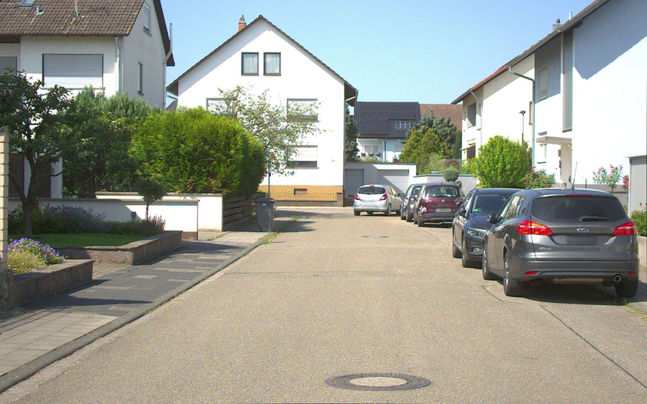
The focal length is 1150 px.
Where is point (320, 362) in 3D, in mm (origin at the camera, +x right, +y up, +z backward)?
(-8, -1388, -9783)

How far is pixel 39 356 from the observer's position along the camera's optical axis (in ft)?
33.2

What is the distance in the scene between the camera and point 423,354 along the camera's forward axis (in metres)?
10.3

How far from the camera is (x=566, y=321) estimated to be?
522 inches

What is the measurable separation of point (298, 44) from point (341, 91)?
3.89 metres

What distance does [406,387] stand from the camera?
8578mm

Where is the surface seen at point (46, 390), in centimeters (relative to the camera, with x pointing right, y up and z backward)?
(-208, -145, -874)

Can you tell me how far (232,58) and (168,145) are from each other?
116 feet

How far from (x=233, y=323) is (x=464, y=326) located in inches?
98.4

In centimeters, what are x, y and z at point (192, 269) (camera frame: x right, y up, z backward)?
(-220, -122, -1975)

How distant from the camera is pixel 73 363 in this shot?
9990 mm

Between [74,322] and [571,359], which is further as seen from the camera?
[74,322]

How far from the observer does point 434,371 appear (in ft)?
30.6

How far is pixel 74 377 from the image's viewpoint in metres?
9.25

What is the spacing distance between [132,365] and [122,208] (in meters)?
19.7

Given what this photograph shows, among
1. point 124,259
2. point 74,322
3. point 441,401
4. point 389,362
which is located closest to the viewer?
point 441,401

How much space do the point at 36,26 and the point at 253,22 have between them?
101ft

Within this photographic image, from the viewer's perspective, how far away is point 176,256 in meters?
22.9

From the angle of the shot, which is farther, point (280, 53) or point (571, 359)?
point (280, 53)

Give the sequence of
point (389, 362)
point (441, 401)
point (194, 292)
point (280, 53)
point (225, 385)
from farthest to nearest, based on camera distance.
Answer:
point (280, 53) → point (194, 292) → point (389, 362) → point (225, 385) → point (441, 401)

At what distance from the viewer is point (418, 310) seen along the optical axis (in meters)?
13.9

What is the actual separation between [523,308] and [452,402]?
6.62 meters

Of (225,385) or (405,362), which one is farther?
(405,362)
